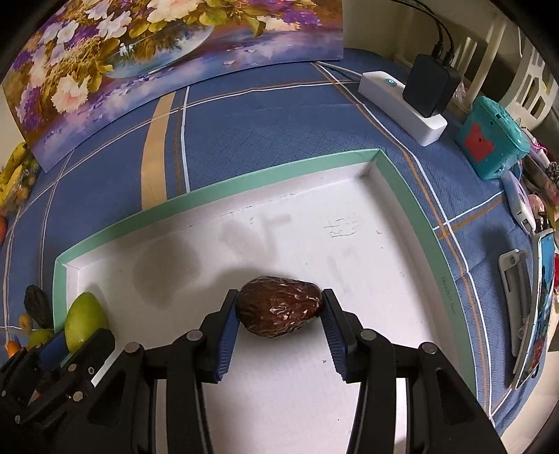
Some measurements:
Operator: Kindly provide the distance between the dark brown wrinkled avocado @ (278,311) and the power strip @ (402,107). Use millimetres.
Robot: around 240 mm
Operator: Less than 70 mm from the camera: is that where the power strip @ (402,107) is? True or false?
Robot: false
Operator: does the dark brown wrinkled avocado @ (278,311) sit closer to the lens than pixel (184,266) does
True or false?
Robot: true
